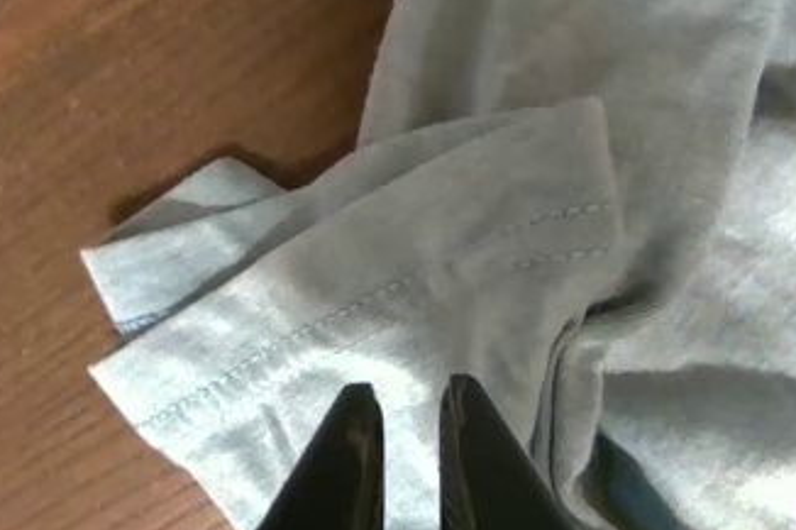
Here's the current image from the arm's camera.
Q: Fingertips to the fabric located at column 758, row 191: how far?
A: 7.8 cm.
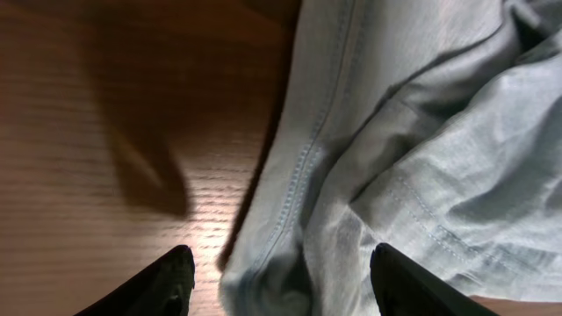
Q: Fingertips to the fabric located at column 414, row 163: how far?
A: 6.5 cm.
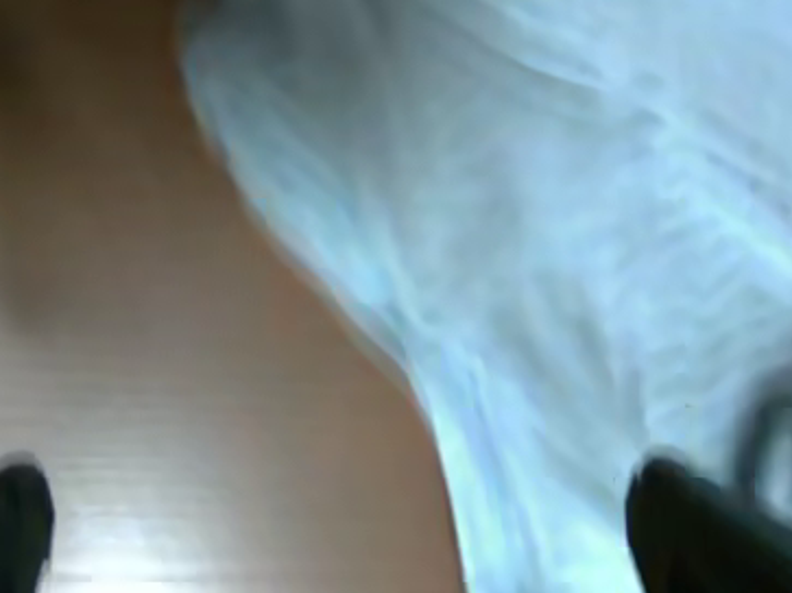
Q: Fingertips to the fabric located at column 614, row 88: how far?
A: 16.1 cm.
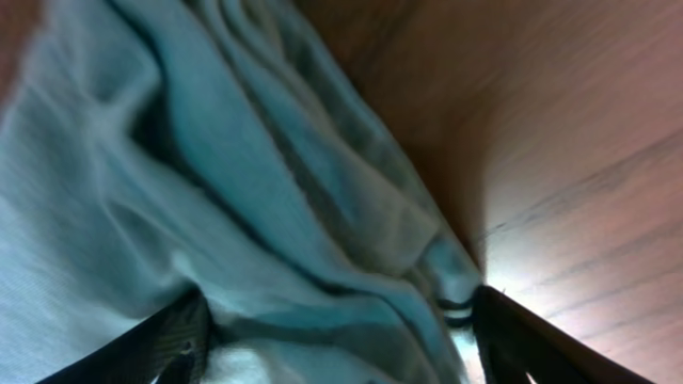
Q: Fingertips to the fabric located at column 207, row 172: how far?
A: 5.2 cm.
